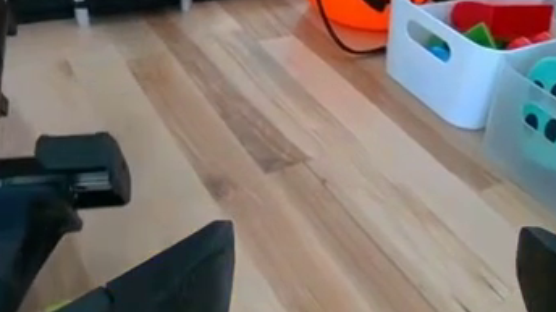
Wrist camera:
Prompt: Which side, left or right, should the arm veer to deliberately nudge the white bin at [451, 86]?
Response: right

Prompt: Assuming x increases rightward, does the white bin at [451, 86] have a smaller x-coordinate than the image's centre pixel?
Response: no

